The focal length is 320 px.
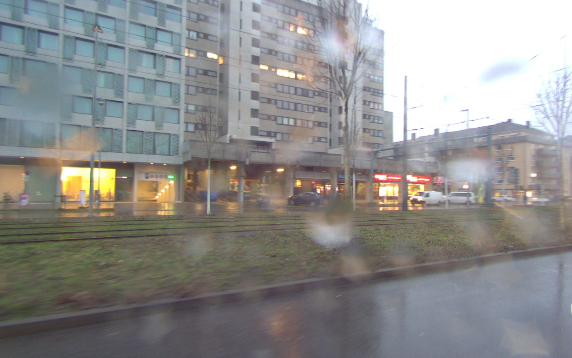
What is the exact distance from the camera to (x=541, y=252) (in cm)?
787

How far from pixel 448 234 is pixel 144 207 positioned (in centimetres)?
3401

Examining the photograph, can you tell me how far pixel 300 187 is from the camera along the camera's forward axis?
50400mm

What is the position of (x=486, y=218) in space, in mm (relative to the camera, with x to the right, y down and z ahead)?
(9480, 1780, 15139)

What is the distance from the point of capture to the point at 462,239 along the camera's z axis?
8.42 metres

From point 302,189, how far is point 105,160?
92.4 feet

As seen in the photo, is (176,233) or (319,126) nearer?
(176,233)

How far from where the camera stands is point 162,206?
37113mm

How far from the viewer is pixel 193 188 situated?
47.9 meters

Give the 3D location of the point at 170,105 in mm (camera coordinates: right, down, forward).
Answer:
(-13137, -7961, 35600)

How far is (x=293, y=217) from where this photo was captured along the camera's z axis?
43.7 feet

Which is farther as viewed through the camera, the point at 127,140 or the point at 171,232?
the point at 127,140

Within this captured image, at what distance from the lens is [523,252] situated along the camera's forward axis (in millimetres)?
7395

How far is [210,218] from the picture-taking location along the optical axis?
1237 centimetres

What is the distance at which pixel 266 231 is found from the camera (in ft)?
29.4

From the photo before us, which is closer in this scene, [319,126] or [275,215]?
[275,215]

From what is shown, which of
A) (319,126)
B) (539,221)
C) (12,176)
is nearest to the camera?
(539,221)

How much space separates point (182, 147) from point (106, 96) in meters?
8.85

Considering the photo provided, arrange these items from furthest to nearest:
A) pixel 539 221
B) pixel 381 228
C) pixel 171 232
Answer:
1. pixel 539 221
2. pixel 381 228
3. pixel 171 232

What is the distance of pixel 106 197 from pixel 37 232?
2914 centimetres

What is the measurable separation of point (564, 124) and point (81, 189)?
31.8m

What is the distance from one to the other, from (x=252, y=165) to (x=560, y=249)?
4044cm

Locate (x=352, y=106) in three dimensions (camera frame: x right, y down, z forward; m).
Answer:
(1.41, -1.48, 6.75)
